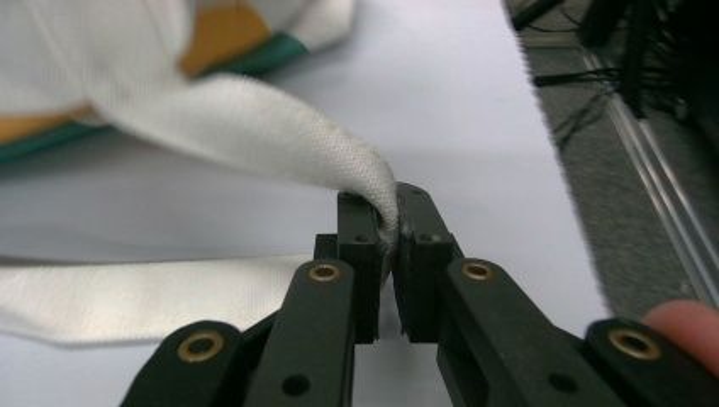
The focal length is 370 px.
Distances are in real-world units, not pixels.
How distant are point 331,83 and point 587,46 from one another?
1.41 metres

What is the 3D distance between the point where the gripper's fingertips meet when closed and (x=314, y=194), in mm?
39

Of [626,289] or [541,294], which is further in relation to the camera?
[626,289]

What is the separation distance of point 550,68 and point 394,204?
1341 millimetres

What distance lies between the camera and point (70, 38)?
4.77 inches

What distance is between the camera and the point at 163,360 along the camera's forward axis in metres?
0.05

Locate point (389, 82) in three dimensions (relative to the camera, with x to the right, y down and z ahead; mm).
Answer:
(15, -57, 172)

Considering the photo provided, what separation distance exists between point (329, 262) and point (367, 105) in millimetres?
105

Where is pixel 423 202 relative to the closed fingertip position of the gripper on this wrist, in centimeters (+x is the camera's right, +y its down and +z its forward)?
(0.8, -0.9, -1.5)

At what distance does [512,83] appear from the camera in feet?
0.55

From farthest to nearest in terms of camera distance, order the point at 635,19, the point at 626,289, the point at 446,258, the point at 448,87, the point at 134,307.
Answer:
the point at 635,19
the point at 626,289
the point at 448,87
the point at 134,307
the point at 446,258

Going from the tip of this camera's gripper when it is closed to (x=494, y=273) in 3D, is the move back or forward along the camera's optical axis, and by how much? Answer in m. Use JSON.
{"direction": "back", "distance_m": 0.042}

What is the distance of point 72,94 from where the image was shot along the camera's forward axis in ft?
0.43

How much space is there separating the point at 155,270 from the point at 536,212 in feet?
0.44

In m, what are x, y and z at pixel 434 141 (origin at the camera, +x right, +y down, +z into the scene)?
(0.031, -0.026, 0.150)

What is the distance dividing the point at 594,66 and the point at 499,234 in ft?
4.46

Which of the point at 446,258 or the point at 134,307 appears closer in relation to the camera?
the point at 446,258

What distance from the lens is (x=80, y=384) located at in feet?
0.36

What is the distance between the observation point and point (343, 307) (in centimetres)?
6.3

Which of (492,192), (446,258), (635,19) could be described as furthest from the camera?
(635,19)

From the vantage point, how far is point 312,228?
133 millimetres

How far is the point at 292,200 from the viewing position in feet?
0.46

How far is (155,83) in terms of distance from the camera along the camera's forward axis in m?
0.13

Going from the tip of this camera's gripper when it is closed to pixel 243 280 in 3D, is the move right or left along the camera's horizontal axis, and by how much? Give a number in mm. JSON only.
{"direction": "left", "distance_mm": 44}

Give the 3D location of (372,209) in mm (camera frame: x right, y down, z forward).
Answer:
(4, 1, 96)

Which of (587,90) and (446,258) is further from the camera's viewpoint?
(587,90)

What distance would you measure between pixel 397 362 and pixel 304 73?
0.14m
